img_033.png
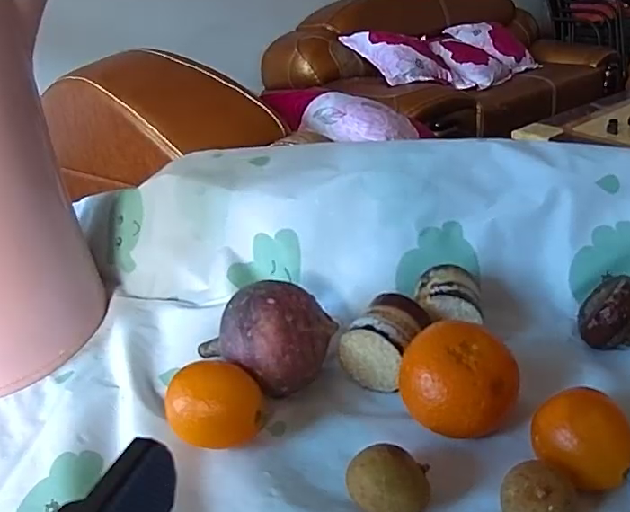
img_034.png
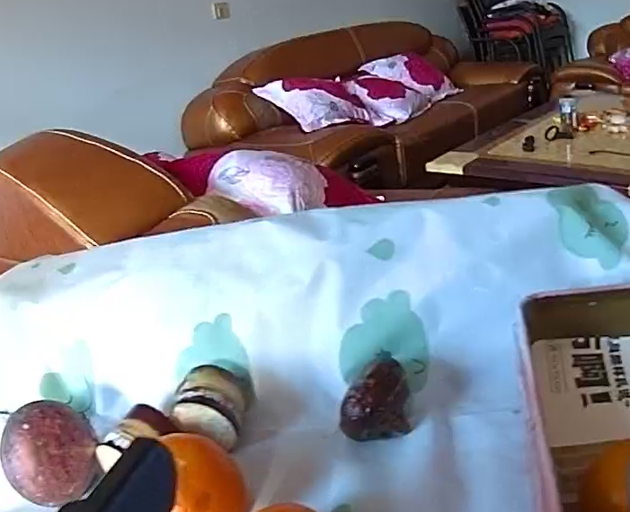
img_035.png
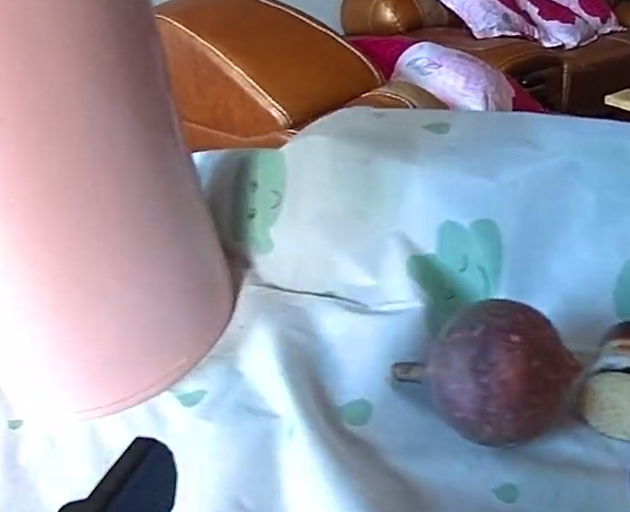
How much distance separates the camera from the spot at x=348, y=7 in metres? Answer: Around 2.41 m.
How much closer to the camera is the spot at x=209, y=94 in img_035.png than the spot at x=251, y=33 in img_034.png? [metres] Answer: 1.75 m.
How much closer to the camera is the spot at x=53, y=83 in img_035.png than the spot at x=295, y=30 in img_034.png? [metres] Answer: 2.90 m.
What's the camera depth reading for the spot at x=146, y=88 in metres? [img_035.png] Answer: Around 0.21 m.
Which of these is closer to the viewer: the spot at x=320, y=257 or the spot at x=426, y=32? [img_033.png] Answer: The spot at x=320, y=257.
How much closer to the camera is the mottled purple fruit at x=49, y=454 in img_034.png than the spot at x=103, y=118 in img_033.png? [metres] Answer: 0.99 m.
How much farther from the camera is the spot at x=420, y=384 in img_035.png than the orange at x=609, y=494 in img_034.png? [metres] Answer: 0.06 m.
